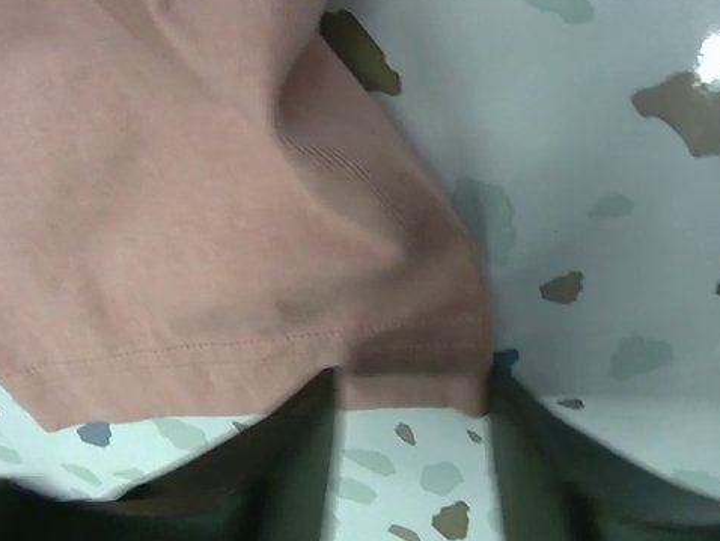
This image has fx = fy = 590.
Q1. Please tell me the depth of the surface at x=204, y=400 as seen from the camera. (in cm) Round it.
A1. 18 cm

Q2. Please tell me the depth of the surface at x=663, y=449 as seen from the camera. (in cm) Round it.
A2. 14 cm

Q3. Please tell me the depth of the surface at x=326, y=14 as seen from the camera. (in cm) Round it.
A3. 12 cm

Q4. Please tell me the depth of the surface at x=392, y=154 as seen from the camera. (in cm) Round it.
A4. 12 cm

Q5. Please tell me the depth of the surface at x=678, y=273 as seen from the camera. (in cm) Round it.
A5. 12 cm

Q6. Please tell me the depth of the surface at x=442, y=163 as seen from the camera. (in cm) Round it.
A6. 12 cm

